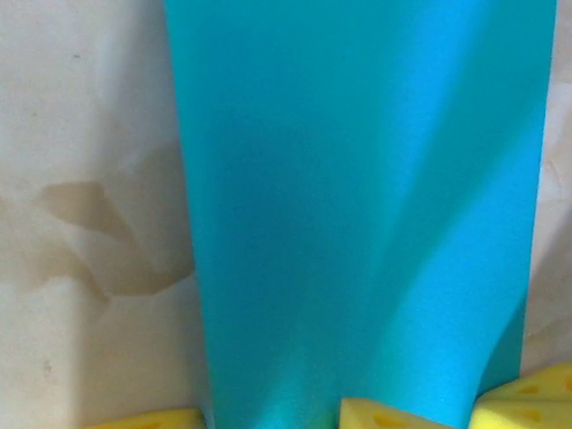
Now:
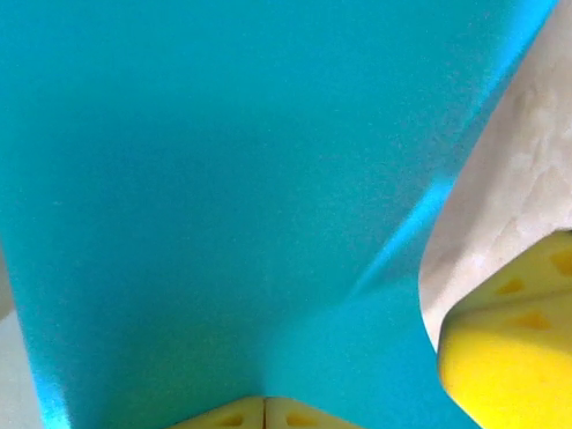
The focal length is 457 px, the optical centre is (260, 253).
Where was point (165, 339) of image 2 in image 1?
[284, 329]
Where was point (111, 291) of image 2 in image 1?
[253, 281]
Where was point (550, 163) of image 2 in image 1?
out of view
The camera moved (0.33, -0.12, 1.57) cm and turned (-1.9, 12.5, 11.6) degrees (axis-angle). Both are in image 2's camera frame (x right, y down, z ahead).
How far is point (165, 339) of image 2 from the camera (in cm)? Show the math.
Match in image 1: (284, 329)
Lens distortion: small
Corrected for the turn = (284, 329) rotated by (1.9, -12.5, -11.6) degrees = (198, 318)
Shift in x = 198 − 165 = 33 px
Pixels from centre = 198 − 260 = -62 px
Depth = (focal length × move right − pixels from centre × move ahead) / shift = (457 × 0.33 − (-62) × 1.57) / 33 = (150.81 − (-97.34)) / 33 = 248.15 / 33 = 7.5 cm
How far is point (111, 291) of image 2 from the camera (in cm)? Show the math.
Match in image 1: (253, 281)
Lens distortion: small
Corrected for the turn = (253, 281) rotated by (1.9, -12.5, -11.6) degrees = (157, 278)
Shift in x = 157 − 111 = 46 px
Pixels from centre = 157 − 260 = -103 px
Depth = (focal length × move right − pixels from centre × move ahead) / shift = (457 × 0.33 − (-103) × 1.57) / 46 = (150.81 − (-161.71)) / 46 = 312.52 / 46 = 6.8 cm
